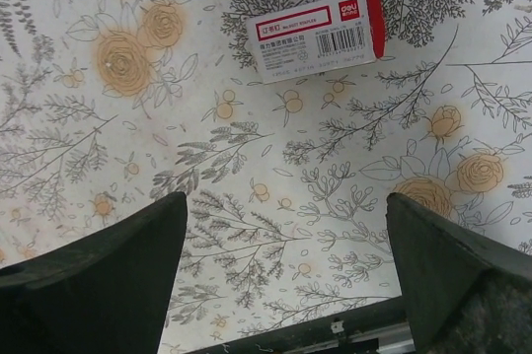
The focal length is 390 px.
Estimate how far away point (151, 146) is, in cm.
27.9
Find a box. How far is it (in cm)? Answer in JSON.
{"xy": [334, 33], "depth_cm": 20.9}
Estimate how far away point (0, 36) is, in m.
0.275
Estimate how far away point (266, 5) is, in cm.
23.0
